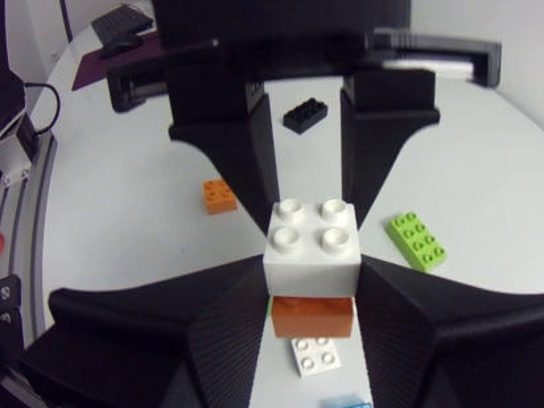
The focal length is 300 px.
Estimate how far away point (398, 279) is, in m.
0.069
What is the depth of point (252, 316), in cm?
8.0
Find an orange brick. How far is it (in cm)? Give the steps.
Location: (219, 201)
Endpoints: (216, 179), (222, 212)
Span in the image = √((222 - 216)² + (212 - 179)²) = 34 px
True span ≈ 3.5 cm
Depth = focal length × true span / span in the image = 300 × 3.5 / 34 = 30.9 cm
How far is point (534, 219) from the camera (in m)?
0.332
